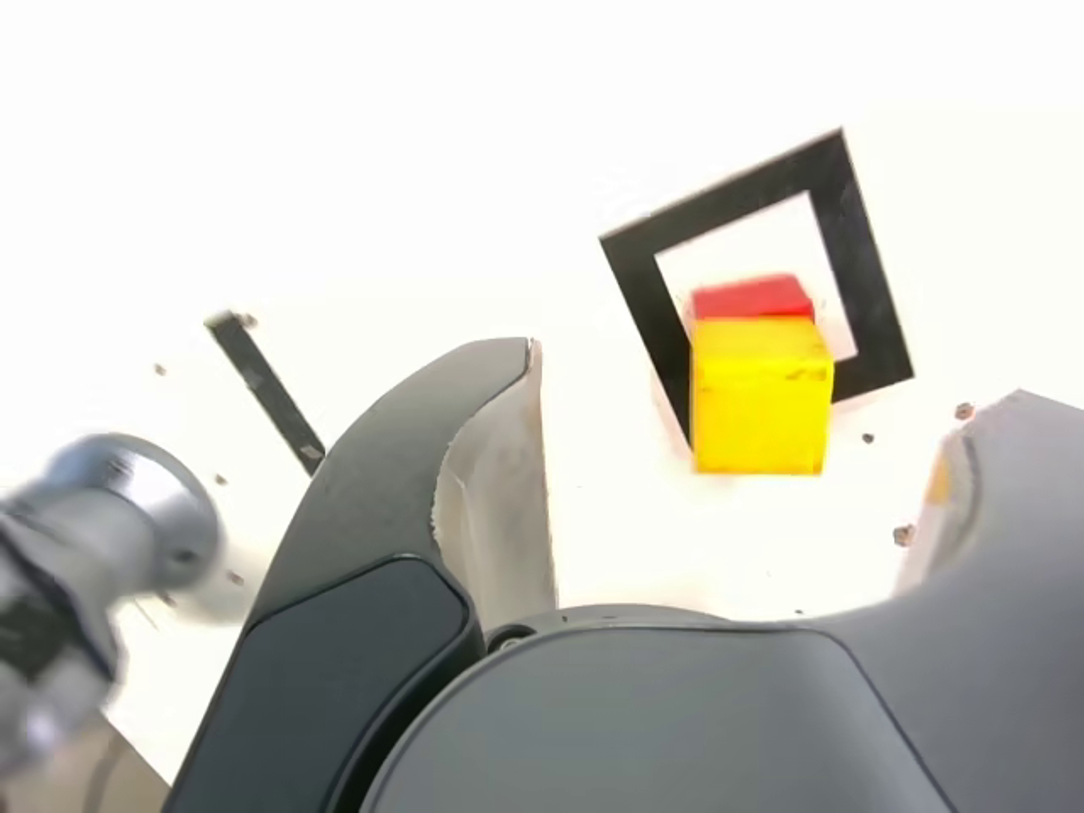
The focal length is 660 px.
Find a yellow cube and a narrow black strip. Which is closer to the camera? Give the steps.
Yellow cube: at (763, 371), depth: about 19.8 cm
Narrow black strip: at (227, 329), depth: about 31.8 cm
Comparison: 19.8 < 31.8
Closer: yellow cube
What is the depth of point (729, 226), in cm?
25.8
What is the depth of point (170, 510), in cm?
35.8
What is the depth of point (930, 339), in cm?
26.3
